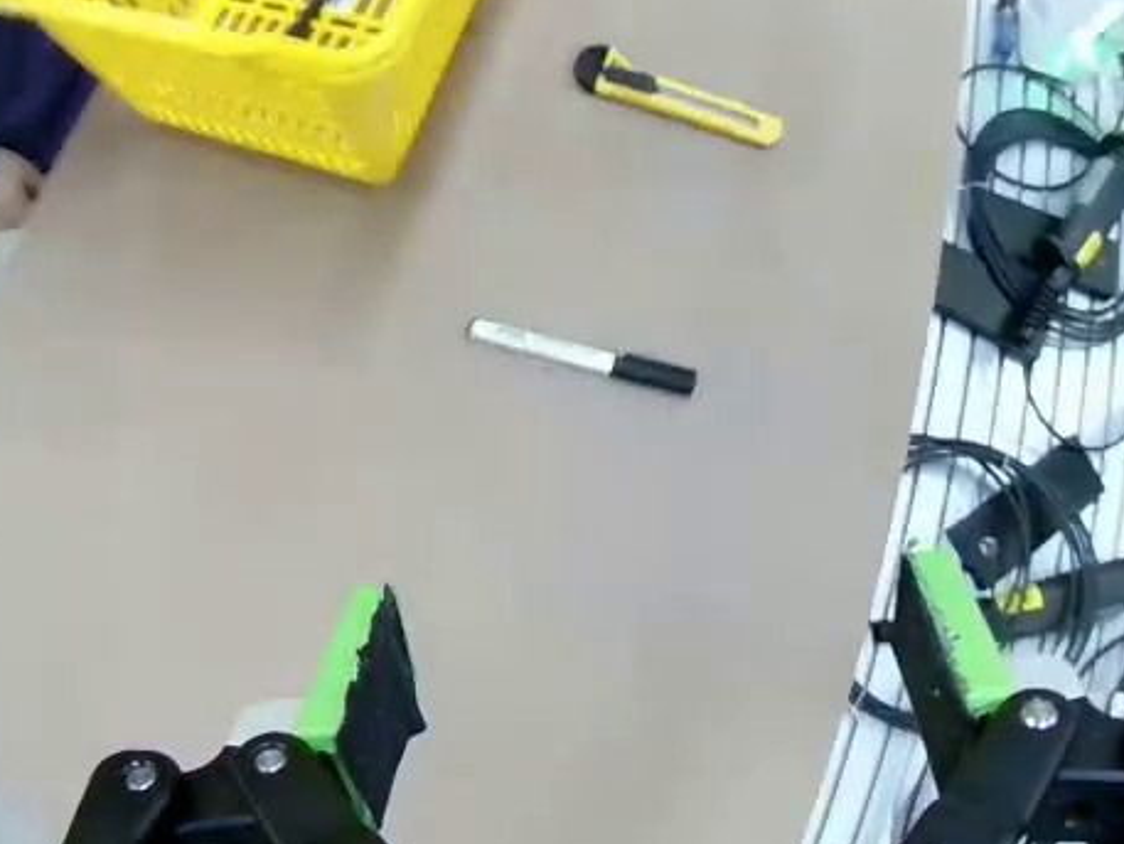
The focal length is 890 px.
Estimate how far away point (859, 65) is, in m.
0.614
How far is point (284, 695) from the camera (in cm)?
44.8
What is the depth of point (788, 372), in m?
0.534
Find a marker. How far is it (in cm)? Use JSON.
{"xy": [623, 367], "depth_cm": 51.7}
